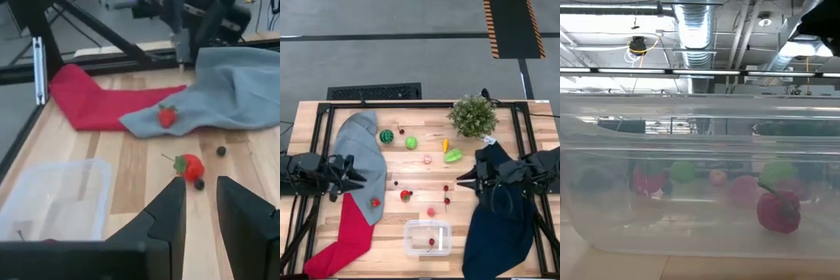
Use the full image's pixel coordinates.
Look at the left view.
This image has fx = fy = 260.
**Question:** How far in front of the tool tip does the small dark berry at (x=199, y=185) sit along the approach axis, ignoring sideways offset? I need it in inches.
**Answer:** 8.8 inches

